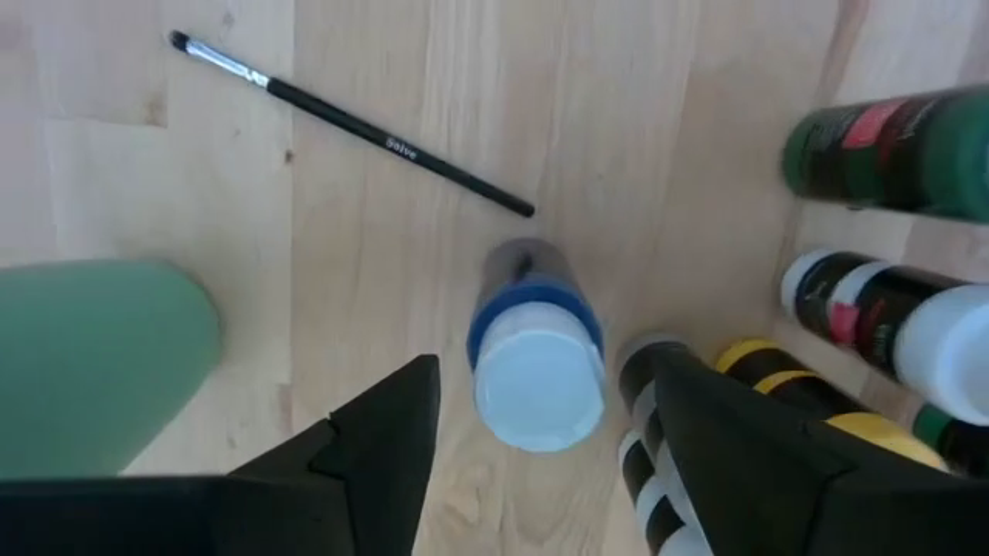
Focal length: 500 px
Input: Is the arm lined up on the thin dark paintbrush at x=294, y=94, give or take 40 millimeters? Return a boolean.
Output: false
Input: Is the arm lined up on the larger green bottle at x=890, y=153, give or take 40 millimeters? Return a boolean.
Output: false
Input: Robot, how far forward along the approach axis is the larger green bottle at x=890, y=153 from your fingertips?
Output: 35 millimeters
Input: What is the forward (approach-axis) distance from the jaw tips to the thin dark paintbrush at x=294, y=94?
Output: 89 millimeters
